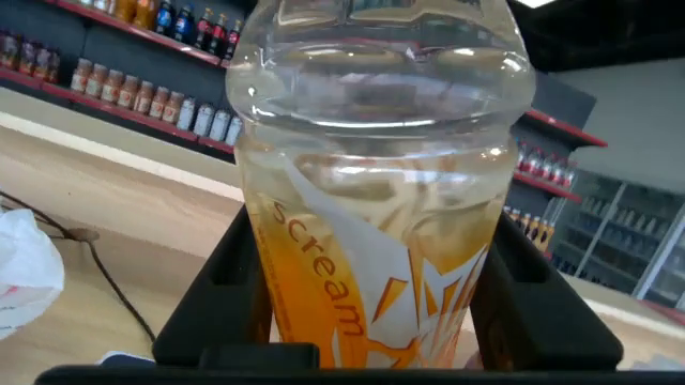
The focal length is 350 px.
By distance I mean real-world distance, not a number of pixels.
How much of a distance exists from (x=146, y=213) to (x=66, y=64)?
1581 mm

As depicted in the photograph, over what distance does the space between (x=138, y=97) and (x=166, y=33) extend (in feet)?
1.077

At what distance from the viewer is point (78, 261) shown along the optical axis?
0.465 m

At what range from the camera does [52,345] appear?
13.44 inches

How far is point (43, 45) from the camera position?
58.18 inches

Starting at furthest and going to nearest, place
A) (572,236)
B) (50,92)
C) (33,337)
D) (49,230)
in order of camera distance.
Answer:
1. (572,236)
2. (50,92)
3. (49,230)
4. (33,337)

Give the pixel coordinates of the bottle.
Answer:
(374, 224)

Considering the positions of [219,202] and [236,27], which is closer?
[219,202]

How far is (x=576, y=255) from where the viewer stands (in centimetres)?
246.1

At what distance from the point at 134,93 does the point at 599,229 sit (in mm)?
2933

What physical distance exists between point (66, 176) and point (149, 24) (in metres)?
1.391

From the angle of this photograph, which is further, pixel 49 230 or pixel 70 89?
pixel 70 89

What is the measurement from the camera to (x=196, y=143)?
176.8cm

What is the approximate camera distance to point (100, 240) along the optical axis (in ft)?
1.719

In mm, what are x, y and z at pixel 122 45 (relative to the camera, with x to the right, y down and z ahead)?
(-1083, -715, 1700)

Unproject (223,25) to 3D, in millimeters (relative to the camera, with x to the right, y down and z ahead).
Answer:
(-566, -781, 1635)

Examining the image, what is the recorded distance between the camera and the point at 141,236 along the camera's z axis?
55.5 centimetres

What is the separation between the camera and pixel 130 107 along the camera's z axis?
5.470 ft
